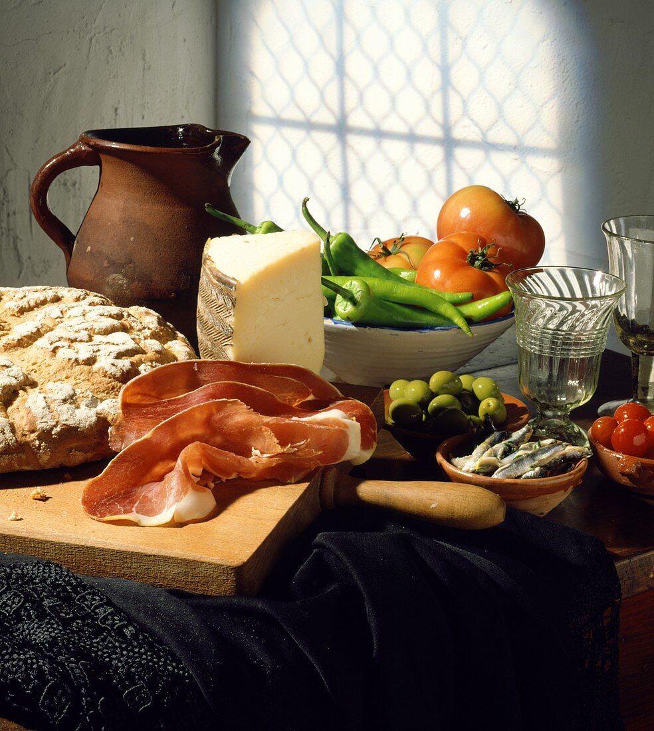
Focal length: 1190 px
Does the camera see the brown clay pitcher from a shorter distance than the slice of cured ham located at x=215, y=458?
nope
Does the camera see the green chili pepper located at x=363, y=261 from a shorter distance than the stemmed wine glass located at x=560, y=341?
nope
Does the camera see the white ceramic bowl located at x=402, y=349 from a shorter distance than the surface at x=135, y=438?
nope
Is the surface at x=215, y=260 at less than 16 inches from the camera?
nope
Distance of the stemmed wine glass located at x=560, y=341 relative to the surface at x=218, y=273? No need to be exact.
9 inches
